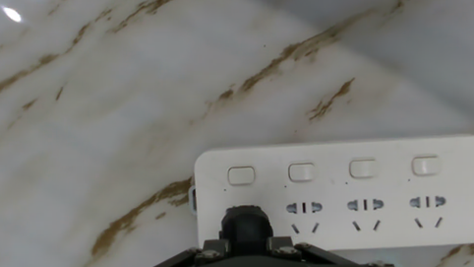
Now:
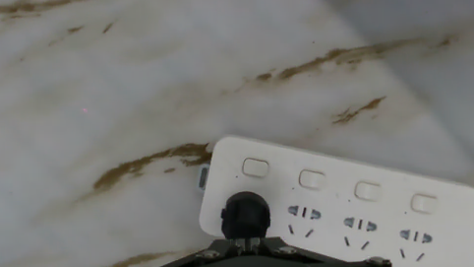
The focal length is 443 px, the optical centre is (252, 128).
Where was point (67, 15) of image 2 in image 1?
[17, 93]
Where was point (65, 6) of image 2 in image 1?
[13, 85]
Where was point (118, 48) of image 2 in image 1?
[75, 110]
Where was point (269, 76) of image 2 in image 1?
[231, 92]
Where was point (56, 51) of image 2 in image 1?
[17, 132]
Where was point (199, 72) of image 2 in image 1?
[160, 109]
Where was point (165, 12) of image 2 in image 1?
[110, 61]
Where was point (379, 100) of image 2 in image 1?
[349, 83]
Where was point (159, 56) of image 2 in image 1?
[117, 106]
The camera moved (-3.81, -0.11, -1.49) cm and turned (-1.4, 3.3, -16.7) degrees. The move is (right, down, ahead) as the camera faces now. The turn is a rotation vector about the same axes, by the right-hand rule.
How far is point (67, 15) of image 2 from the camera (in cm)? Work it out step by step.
Match in image 1: (17, 93)
Lens distortion: small
With the camera's turn undone = (17, 93) rotated by (1.4, -3.3, 16.7) degrees = (5, 9)
Shift in x = 5 − 67 = -62 px
Pixels from centre = 5 − 252 = -247 px
Depth = (focal length × move right − pixels from centre × move ahead) ÷ shift = (443 × (-3.81) − (-247) × (-1.49)) ÷ (-62) = (-1687.83 − 368.03) ÷ (-62) = -2055.86 ÷ (-62) = 33.2 cm
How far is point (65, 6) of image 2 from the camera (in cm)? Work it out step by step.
Match in image 1: (13, 85)
Lens distortion: small
With the camera's turn undone = (13, 85) rotated by (1.4, -3.3, 16.7) degrees = (3, -1)
Shift in x = 3 − 65 = -62 px
Pixels from centre = 3 − 252 = -249 px
Depth = (focal length × move right − pixels from centre × move ahead) ÷ shift = (443 × (-3.81) − (-249) × (-1.49)) ÷ (-62) = (-1687.83 − 371.01) ÷ (-62) = -2058.84 ÷ (-62) = 33.2 cm
